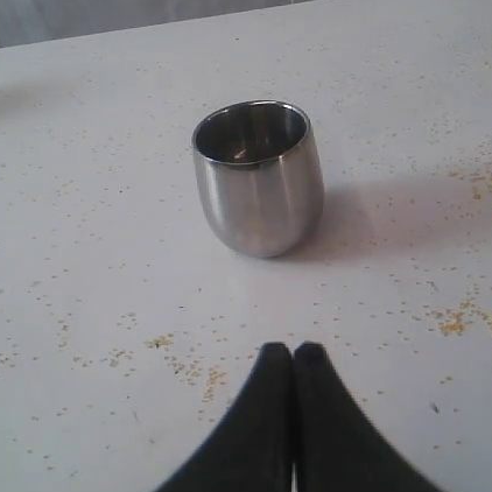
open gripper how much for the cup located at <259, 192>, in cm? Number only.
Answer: 7.2
